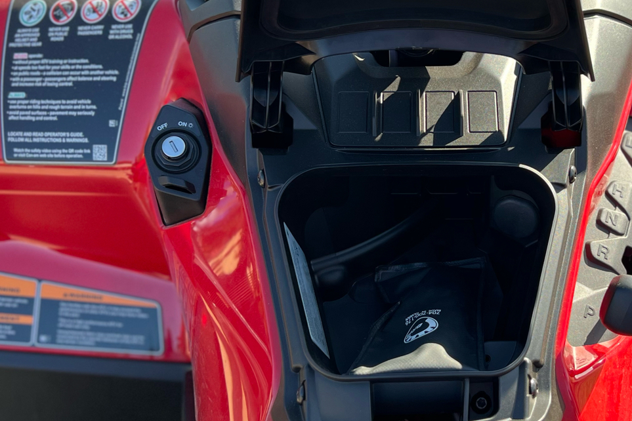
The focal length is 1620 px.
Q: What's the z-distance of the spot at pixel <548, 9> from the camera (m)?
A: 0.960 m
Q: Which object lies further away from the lens, the spot at pixel <443, 156> or the spot at pixel <98, 165>?
A: the spot at pixel <98, 165>
Q: For the log: distance between the open storage bin at <415, 264> and the spot at pixel <443, 156> (m)?
A: 0.097 m
Q: Depth estimate for the open storage bin at <415, 264>, please. In m, please.
A: 1.093 m
